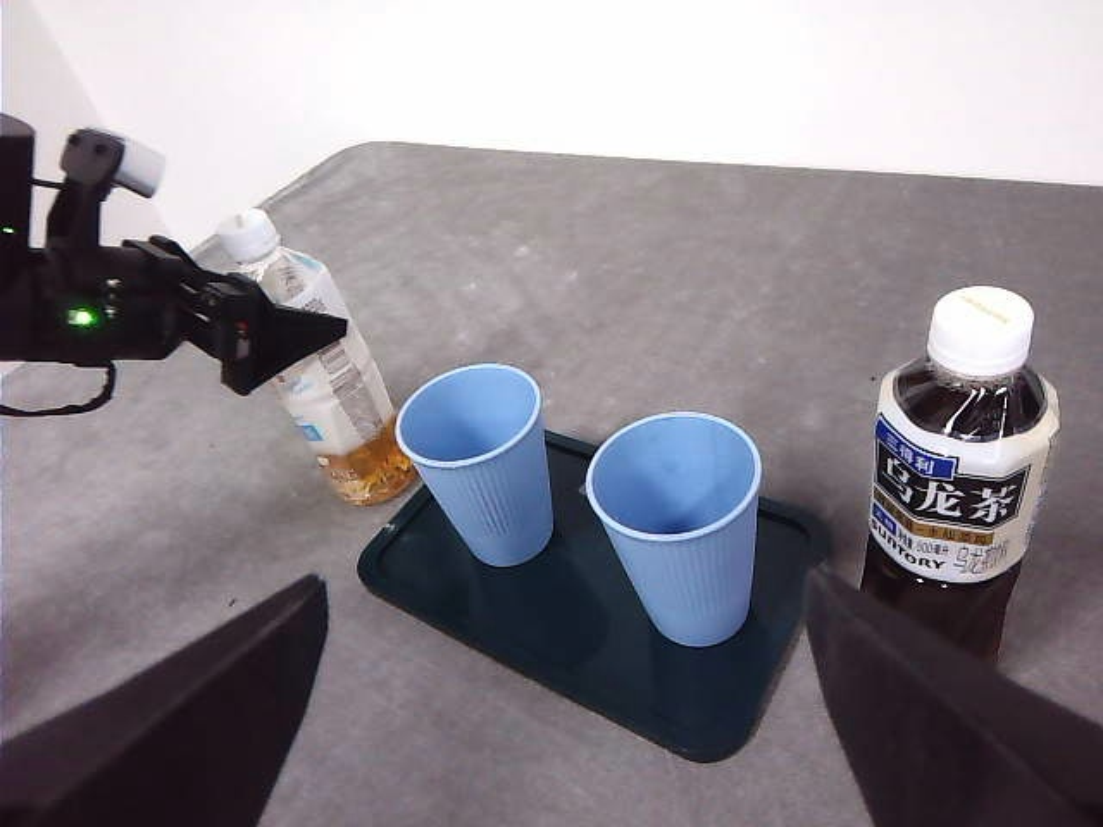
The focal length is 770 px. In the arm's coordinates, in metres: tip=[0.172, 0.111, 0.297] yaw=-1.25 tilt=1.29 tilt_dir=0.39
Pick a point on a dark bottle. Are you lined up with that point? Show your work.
Dark bottle: at (967, 417)
Going straight down, the gripper lands: below the image
Error right in the image ≈ 0.116 m
Error up in the image ≈ 0.131 m
Image right, in the arm's axes = (cos(yaw), sin(yaw)) = (cos(-1.25), sin(-1.25)) = (0.315, -0.949)
Image up, in the arm's axes = (-sin(yaw), cos(yaw)) = (0.949, 0.315)
Move = error right · image right + error up · image up = 0.116 · (0.315, -0.949) + 0.131 · (0.949, 0.315) = (0.161, -0.069) m
Goal = tip + move = (0.172, 0.111) + (0.161, -0.069) = (0.333, 0.042) m
Length of the move = √(0.161² + (-0.069)²) = 0.175 m
Lined up (within 0.02 m)? 0.175 ≥ 0.02, so no
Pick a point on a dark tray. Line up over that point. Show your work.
Dark tray: at (560, 619)
Going straight down, the gripper lands: below the image
Error right in the image ≈ -0.068 m
Error up in the image ≈ 0.199 m
Image right, in the arm's axes = (cos(yaw), sin(yaw)) = (cos(-1.25), sin(-1.25)) = (0.315, -0.949)
Image up, in the arm's axes = (-sin(yaw), cos(yaw)) = (0.949, 0.315)
Move = error right · image right + error up · image up = -0.068 · (0.315, -0.949) + 0.199 · (0.949, 0.315) = (0.167, 0.127) m
Goal = tip + move = (0.172, 0.111) + (0.167, 0.127) = (0.339, 0.238) m
Length of the move = √(0.167² + 0.127²) = 0.210 m
Lined up to begin with (within 0.02 m)? 0.210 ≥ 0.02, so no
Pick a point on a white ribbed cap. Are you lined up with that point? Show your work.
White ribbed cap: at (983, 326)
Going straight down, the gripper lands: below the image
Error right in the image ≈ 0.124 m
Error up in the image ≈ 0.143 m
Image right, in the arm's axes = (cos(yaw), sin(yaw)) = (cos(-1.25), sin(-1.25)) = (0.315, -0.949)
Image up, in the arm's axes = (-sin(yaw), cos(yaw)) = (0.949, 0.315)
Move = error right · image right + error up · image up = 0.124 · (0.315, -0.949) + 0.143 · (0.949, 0.315) = (0.175, -0.073) m
Goal = tip + move = (0.172, 0.111) + (0.175, -0.073) = (0.347, 0.038) m
Length of the move = √(0.175² + (-0.073)²) = 0.190 m
Lined up (within 0.02 m)? 0.190 ≥ 0.02, so no
